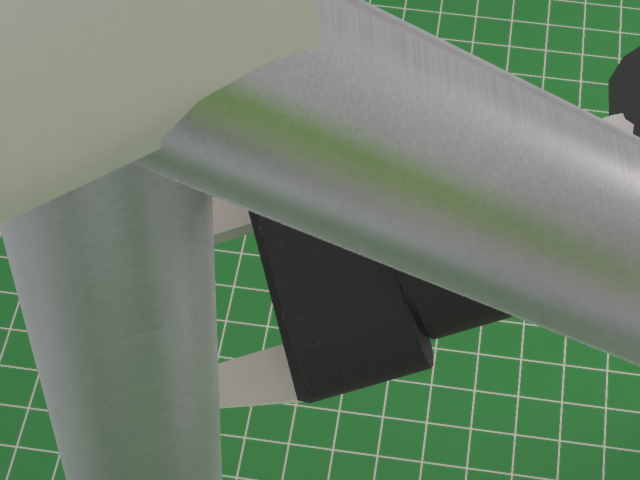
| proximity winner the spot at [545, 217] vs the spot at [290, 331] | The spot at [545, 217]. |
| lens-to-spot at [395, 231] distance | 273mm. |
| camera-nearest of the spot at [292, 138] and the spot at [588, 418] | The spot at [292, 138]. |
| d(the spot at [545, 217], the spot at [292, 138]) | 56mm. |
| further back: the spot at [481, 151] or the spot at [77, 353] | The spot at [77, 353]. |
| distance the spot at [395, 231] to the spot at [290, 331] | 246mm. |
